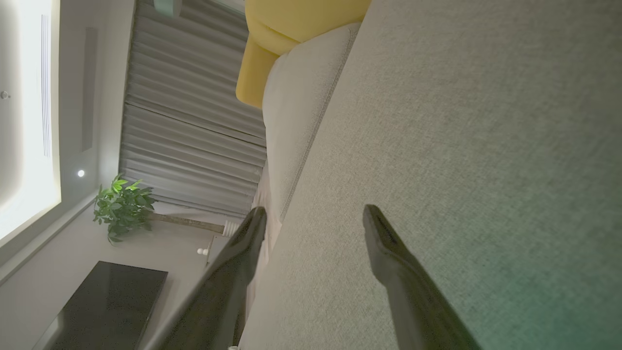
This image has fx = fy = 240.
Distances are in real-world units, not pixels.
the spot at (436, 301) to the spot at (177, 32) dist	393 cm
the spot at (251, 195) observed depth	406 cm
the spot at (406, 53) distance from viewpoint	21 cm
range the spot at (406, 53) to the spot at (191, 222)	366 cm
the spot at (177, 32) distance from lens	293 cm
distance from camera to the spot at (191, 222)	337 cm
